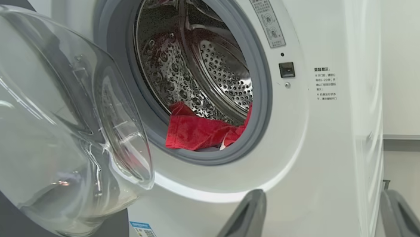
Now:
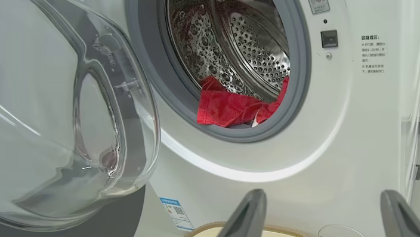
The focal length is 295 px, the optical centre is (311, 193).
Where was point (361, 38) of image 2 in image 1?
[314, 69]
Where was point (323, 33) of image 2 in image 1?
[281, 64]
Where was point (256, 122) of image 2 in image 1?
[224, 146]
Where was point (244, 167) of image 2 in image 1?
[213, 188]
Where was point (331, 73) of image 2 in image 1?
[290, 100]
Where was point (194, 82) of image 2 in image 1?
[163, 107]
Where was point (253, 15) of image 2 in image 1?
[222, 42]
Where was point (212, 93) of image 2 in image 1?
[181, 118]
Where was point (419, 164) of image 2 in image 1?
[386, 179]
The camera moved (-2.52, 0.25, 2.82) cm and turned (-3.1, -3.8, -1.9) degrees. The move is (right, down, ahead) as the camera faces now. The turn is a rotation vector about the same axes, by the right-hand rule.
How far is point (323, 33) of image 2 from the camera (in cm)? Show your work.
Same point in image 1: (281, 64)
Lens distortion: small
Corrected for the turn = (281, 64) rotated by (3.1, 3.8, 1.9) degrees = (305, 44)
Shift in x = 305 - 323 = -18 px
Pixels from centre = 305 - 311 = -6 px
Depth = (focal length * move right - pixels from centre * move ahead) / shift = (295 * (-2.52) - (-6) * 2.82) / (-18) = (-743.4 - (-16.92)) / (-18) = -726.48 / (-18) = 40.4 cm
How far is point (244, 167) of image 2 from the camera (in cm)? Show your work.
Same point in image 1: (213, 188)
Lens distortion: small
Corrected for the turn = (213, 188) rotated by (3.1, 3.8, 1.9) degrees = (235, 169)
Shift in x = 235 - 244 = -9 px, too small to triangulate
Depth by eye ~ 59.4 cm
